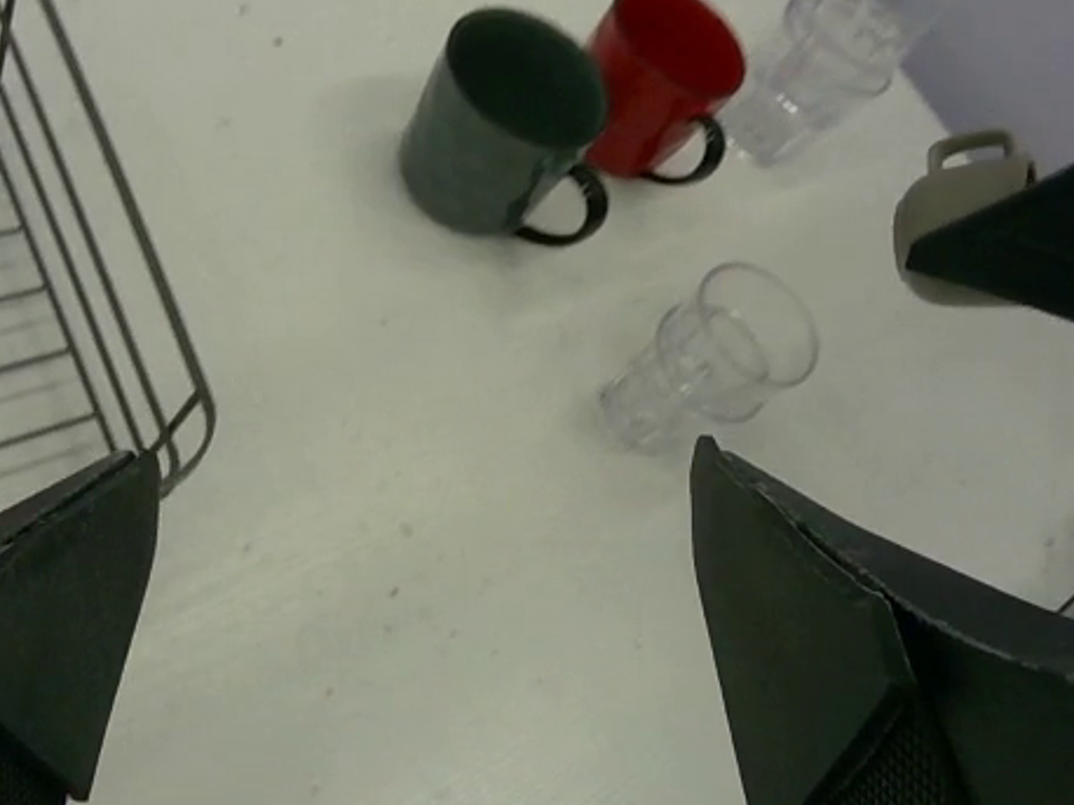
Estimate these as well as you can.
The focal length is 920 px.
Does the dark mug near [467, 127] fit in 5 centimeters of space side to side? Nope.
